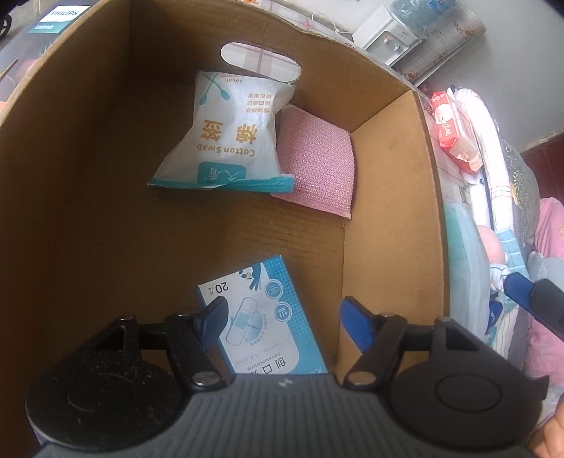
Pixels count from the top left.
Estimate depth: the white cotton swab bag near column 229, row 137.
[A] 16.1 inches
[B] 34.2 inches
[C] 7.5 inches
[C]

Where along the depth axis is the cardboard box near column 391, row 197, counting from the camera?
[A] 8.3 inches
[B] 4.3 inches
[A]

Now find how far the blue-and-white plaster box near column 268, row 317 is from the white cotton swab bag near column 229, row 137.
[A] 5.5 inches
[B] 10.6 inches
[A]

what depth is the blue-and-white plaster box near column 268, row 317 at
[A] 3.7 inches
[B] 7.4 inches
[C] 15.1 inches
[B]

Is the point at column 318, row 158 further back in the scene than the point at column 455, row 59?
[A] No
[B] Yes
[A]

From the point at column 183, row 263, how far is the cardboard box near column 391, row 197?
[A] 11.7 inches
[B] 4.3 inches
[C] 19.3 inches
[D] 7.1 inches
[D]

